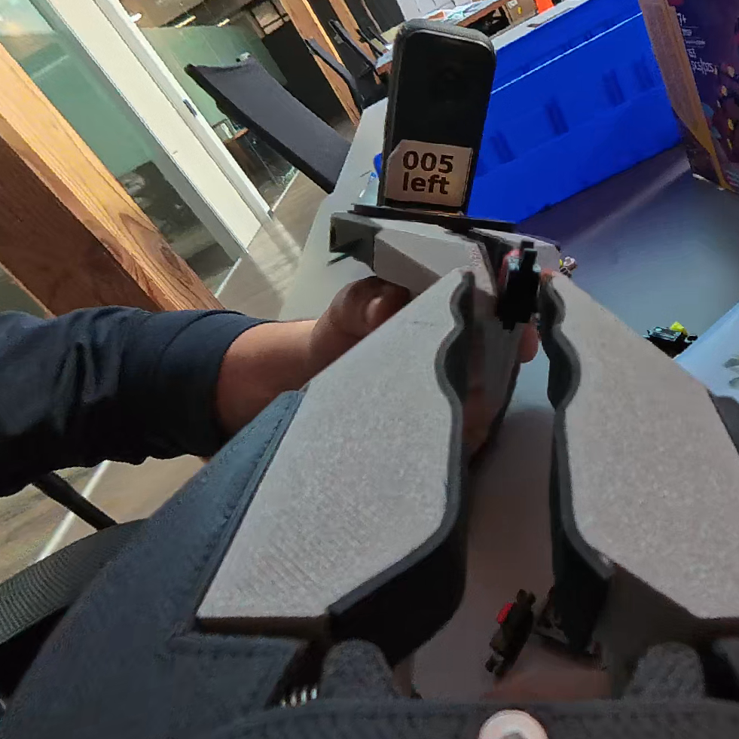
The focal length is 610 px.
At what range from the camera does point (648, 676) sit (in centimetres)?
5.5

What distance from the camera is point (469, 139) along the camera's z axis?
0.907 feet

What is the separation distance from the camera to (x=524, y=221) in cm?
47.6

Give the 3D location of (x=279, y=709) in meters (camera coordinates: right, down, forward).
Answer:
(-0.006, 0.029, 0.058)

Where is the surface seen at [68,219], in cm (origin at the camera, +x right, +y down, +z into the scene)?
(-45.5, -25.1, 111.7)

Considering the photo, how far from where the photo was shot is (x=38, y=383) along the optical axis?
44.0 cm

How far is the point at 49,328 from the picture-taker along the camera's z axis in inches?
17.84

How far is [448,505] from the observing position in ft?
0.252

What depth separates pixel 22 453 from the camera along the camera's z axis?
1.467 feet

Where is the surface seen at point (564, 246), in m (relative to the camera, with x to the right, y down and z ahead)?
(0.141, -0.087, 0.398)

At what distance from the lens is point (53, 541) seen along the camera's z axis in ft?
8.230

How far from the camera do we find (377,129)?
4.667 ft
